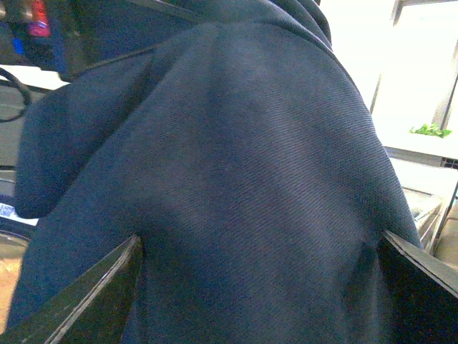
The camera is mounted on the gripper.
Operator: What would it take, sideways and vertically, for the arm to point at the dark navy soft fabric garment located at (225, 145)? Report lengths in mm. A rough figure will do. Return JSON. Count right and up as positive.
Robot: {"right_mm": -9, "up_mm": 30}
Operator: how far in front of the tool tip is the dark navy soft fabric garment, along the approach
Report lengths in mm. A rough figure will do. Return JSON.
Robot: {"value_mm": 14}
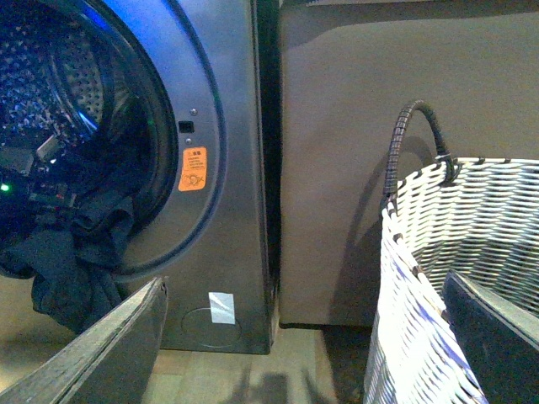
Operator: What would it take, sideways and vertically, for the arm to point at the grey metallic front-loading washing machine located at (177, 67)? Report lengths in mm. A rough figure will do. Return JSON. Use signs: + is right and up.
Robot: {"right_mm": -114, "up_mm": 16}
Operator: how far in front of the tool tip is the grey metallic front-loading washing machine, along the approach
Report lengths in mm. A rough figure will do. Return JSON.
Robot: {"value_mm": 328}
